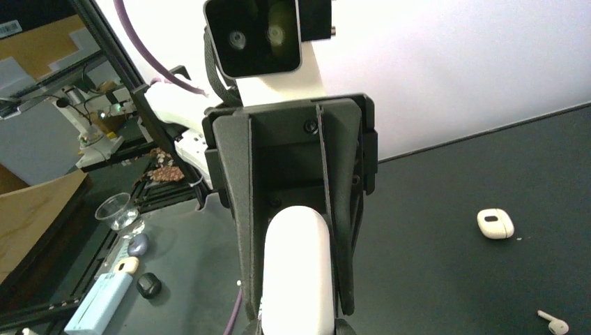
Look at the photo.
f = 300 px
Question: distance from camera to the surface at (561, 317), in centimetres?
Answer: Looks like 36.9 cm.

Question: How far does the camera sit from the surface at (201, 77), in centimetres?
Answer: That's 65.1 cm.

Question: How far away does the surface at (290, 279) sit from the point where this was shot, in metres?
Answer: The camera is 0.098 m from the surface at (290, 279).

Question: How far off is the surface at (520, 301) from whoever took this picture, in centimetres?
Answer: Estimated at 39.6 cm.

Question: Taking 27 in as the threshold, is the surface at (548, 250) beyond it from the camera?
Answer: no

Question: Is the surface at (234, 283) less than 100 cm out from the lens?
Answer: yes

